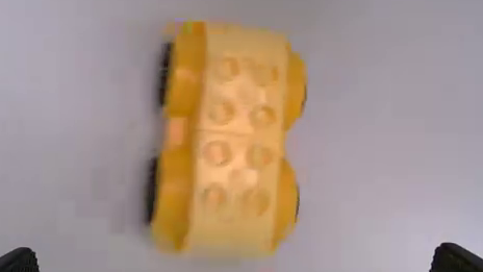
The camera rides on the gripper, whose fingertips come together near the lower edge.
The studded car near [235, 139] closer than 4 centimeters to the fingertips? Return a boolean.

false

